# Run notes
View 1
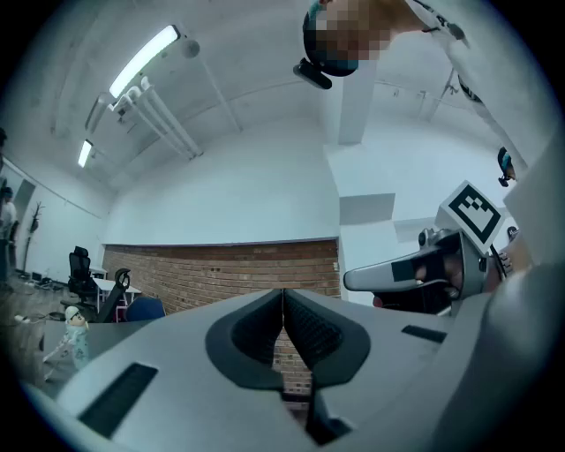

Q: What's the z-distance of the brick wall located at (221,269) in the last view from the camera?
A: 122.9 cm
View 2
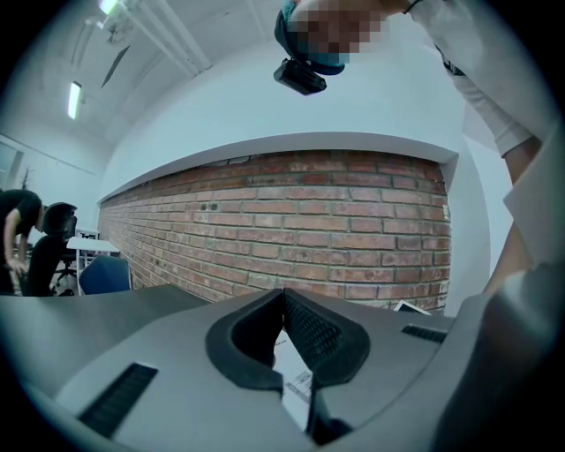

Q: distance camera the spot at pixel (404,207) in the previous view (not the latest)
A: 94.8 cm
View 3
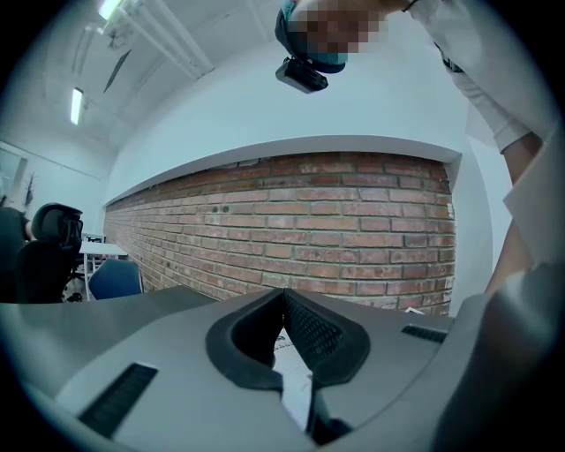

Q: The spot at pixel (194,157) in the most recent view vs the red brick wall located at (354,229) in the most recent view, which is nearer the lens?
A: The red brick wall located at (354,229) in the most recent view
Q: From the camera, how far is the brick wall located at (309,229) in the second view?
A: 50.1 cm
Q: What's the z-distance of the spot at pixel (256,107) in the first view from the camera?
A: 158.2 cm
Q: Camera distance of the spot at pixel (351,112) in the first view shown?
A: 82.2 cm
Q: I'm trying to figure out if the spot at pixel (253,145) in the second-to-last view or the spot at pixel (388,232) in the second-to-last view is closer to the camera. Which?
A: The spot at pixel (388,232) in the second-to-last view
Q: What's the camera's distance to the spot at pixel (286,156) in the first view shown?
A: 143.4 cm
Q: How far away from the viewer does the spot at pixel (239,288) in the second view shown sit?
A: 51.9 cm
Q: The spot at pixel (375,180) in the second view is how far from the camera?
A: 47.6 cm
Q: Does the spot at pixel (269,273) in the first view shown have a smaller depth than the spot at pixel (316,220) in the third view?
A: No
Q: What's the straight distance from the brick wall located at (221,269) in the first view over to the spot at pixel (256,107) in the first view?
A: 222.1 cm
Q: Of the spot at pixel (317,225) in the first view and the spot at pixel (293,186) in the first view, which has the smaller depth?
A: The spot at pixel (317,225) in the first view
